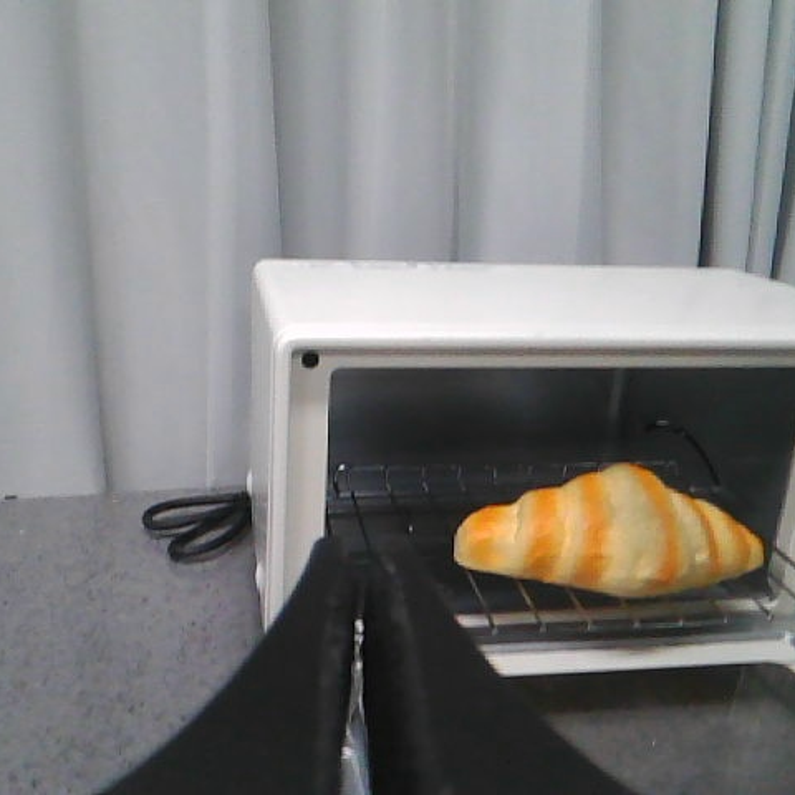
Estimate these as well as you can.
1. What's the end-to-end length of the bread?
About 0.139m
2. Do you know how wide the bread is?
About 0.067m
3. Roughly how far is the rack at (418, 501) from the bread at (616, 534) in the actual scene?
About 0.229m
